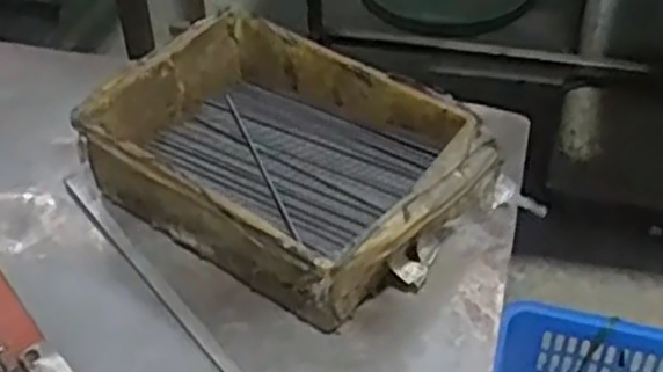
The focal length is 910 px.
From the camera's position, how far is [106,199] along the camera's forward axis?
66.8 centimetres

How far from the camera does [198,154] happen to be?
2.142 feet

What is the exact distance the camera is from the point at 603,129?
1.698m

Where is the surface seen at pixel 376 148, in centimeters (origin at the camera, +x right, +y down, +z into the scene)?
(3.2, -2.7, 65.2)

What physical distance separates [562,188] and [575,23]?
422 millimetres

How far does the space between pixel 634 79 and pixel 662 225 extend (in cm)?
30.7

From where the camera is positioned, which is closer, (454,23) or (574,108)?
(574,108)

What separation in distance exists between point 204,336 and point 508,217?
234 mm

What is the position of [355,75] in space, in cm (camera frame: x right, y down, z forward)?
(1.8, -8.2, 67.5)

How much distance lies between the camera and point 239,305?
60.6cm

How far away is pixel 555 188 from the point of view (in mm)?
1613

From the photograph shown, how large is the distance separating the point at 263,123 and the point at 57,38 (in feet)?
4.646

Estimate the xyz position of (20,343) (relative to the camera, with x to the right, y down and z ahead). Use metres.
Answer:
(-0.194, 0.098, 0.571)

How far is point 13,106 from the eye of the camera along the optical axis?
760 mm

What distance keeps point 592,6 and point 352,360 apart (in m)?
1.352

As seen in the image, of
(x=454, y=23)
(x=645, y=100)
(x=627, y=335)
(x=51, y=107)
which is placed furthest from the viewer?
(x=454, y=23)

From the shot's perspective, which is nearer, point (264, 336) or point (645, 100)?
point (264, 336)

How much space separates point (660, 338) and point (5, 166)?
0.761 meters

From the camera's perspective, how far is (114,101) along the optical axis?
654mm

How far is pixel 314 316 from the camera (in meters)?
0.581

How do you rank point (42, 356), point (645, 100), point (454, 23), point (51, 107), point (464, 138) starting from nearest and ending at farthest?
point (42, 356), point (464, 138), point (51, 107), point (645, 100), point (454, 23)

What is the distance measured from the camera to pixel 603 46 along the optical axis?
1.788 m
